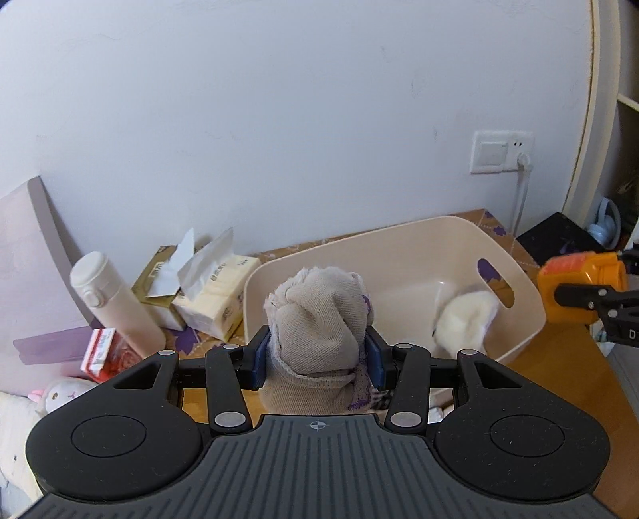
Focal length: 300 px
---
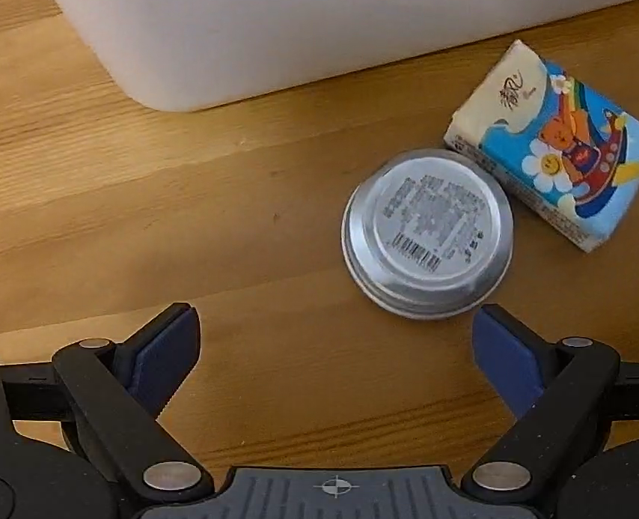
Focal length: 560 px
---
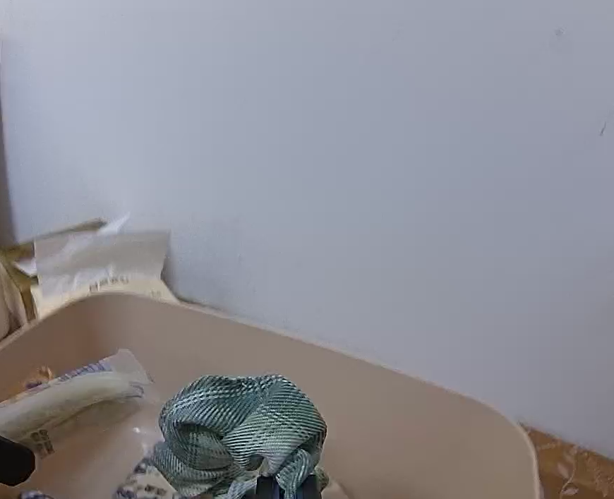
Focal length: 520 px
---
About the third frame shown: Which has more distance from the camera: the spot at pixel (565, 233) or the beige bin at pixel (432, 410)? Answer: spot at pixel (565, 233)
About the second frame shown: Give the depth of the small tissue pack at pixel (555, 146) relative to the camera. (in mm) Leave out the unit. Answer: 169
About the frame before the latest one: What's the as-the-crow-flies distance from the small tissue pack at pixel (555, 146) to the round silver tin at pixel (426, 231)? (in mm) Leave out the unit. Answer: 53
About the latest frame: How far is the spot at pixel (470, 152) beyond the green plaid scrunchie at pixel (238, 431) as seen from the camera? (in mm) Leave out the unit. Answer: 261
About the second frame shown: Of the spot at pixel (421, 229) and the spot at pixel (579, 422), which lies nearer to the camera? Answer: spot at pixel (579, 422)
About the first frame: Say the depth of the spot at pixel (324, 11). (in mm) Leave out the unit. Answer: 321
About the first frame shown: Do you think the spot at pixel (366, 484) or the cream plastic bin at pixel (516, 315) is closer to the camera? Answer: spot at pixel (366, 484)
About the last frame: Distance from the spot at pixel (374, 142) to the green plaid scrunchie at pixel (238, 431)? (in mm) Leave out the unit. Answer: 326
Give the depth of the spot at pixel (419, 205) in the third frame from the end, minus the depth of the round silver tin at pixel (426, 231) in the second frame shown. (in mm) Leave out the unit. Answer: 405
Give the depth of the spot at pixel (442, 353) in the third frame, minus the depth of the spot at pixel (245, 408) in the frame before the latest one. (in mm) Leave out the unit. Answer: 267
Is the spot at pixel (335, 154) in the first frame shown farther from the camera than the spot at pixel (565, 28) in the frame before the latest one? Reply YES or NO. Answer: YES
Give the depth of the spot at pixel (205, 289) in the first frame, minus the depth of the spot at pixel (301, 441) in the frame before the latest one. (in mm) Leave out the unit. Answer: 237
